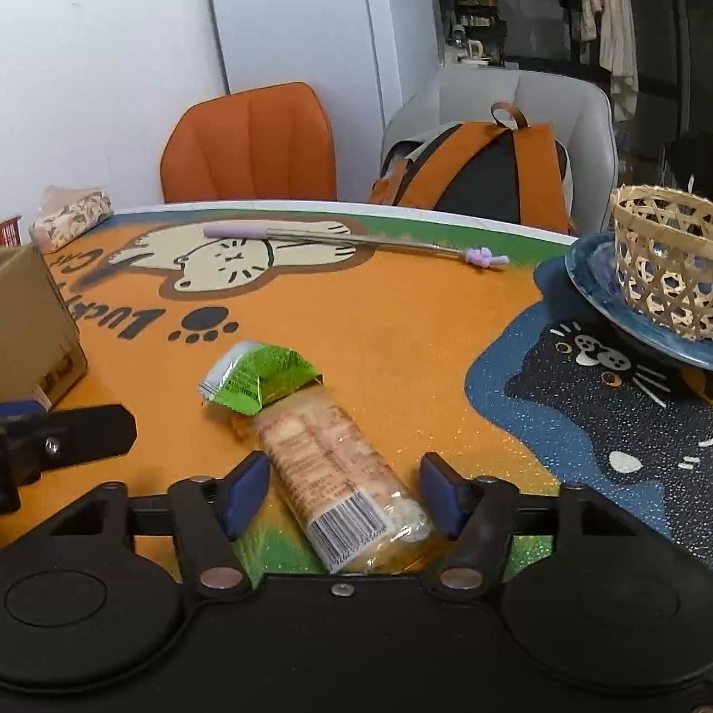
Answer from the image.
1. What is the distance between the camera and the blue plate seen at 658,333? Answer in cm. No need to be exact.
It's 17 centimetres away.
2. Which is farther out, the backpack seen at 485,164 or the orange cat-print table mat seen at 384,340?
The backpack, I'd say.
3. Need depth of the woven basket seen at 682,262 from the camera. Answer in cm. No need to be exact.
15 centimetres or so.
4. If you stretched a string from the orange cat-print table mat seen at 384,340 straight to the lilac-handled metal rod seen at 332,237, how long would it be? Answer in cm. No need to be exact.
My estimate is 15 centimetres.
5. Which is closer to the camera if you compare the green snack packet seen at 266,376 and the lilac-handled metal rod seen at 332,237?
The green snack packet is closer to the camera.
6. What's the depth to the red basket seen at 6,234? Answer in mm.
It's roughly 496 millimetres from the lens.
